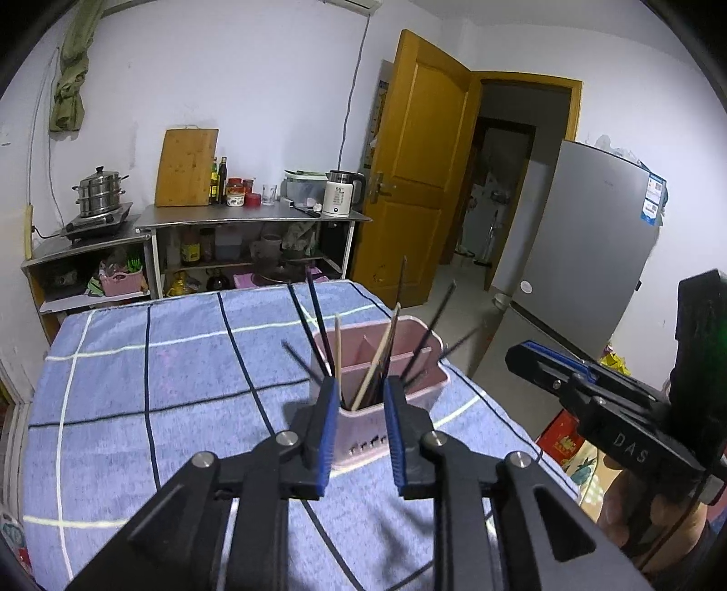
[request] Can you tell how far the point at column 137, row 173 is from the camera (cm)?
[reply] 101.0 centimetres.
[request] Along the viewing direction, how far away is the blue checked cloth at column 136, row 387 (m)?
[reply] 0.309 metres.
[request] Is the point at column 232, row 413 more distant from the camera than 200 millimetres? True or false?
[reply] True.
